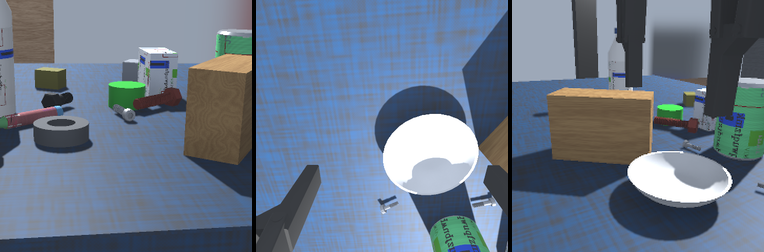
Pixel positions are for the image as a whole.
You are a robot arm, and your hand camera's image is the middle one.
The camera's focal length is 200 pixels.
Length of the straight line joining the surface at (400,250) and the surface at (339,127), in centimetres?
Around 24.1cm
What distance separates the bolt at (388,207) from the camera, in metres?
Around 0.287m
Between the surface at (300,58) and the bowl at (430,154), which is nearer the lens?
The surface at (300,58)
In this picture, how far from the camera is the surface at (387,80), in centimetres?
Around 22.2cm
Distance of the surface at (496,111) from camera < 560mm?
Yes
